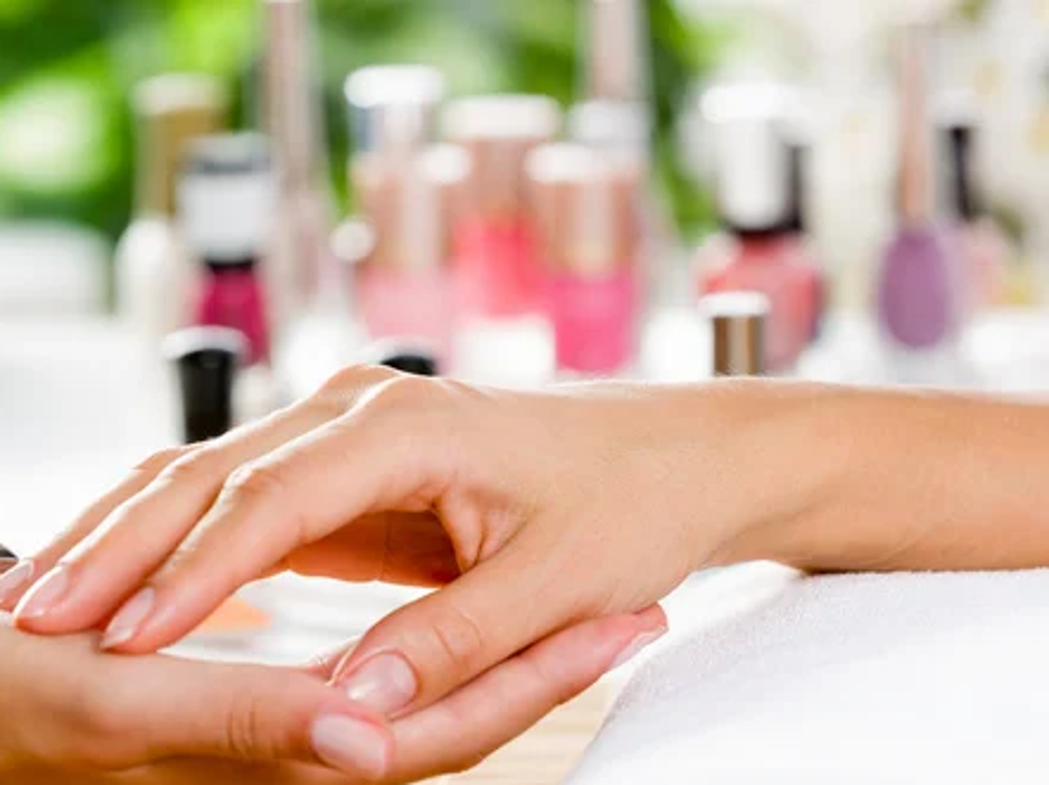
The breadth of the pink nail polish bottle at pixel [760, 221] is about 3 cm.
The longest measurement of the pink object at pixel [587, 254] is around 7 cm.
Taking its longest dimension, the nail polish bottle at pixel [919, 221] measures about 10 cm.
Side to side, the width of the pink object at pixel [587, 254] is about 3 cm.
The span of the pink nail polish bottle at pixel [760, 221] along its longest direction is 9 cm.
